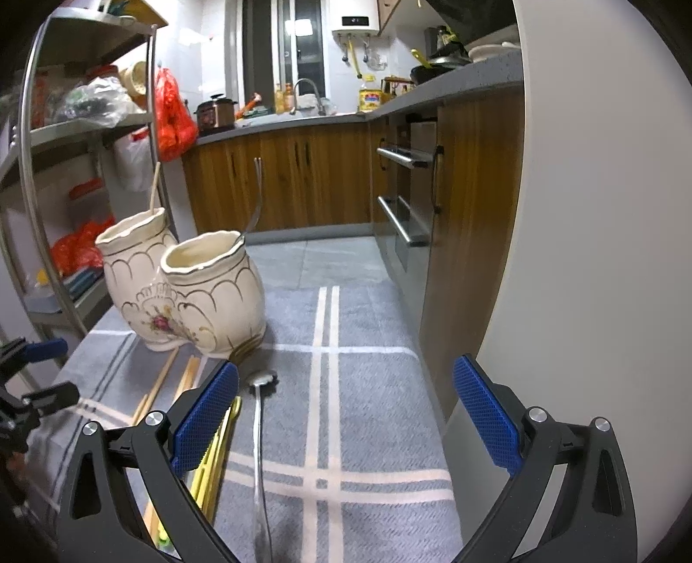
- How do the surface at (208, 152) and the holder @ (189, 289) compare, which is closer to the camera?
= holder @ (189, 289)
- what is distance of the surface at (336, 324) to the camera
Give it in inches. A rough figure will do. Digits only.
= 10
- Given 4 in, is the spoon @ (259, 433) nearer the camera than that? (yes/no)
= No.
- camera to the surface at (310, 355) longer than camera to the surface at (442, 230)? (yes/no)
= No.
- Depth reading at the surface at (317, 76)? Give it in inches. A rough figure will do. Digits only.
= 68
